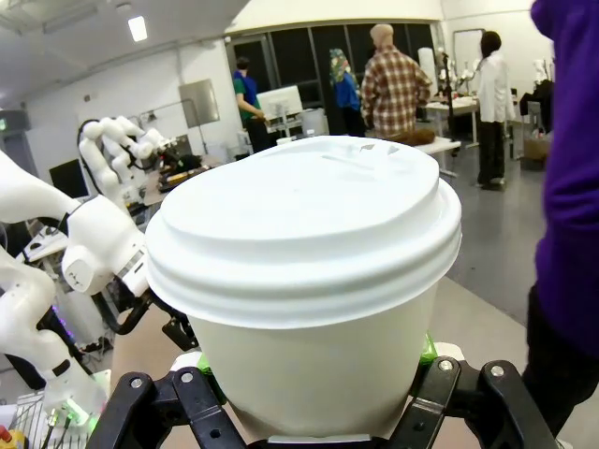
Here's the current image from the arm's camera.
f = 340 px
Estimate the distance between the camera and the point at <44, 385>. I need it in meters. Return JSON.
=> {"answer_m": 1.72}
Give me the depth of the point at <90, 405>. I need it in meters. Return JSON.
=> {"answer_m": 0.70}
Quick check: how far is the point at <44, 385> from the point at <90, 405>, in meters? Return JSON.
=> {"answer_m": 1.71}
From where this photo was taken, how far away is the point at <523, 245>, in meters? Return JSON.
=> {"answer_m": 2.32}
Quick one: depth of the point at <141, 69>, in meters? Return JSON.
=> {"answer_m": 5.17}
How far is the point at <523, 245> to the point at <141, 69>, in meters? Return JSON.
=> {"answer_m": 6.18}
